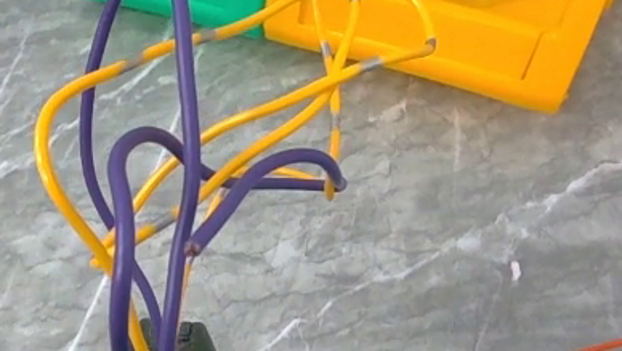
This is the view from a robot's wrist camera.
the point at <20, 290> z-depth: 286 mm
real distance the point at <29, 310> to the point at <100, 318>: 33 mm
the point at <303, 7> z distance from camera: 292 mm
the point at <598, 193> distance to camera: 286 mm
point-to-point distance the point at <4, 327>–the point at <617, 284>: 243 mm
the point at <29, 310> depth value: 282 mm
